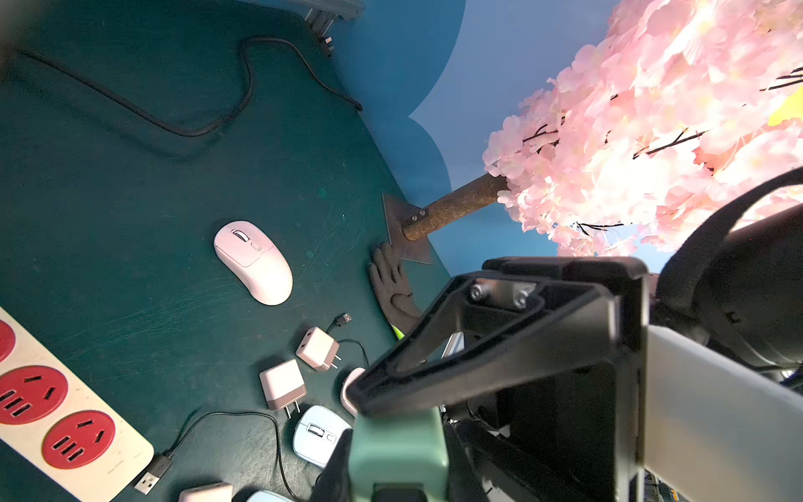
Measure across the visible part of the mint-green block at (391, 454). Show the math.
Real span: about 2.7 cm
Endpoints: (347, 454), (448, 454)
Apparent span = 448 - 347 = 101 px
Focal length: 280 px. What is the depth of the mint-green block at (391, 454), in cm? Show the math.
Depth = focal length * real span / apparent span = 280 * 2.7 / 101 = 7.5 cm
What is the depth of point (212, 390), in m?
0.300
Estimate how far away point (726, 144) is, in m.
0.246
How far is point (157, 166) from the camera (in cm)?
31.7
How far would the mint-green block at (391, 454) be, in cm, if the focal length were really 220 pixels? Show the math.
Depth = focal length * real span / apparent span = 220 * 2.7 / 101 = 5.9 cm
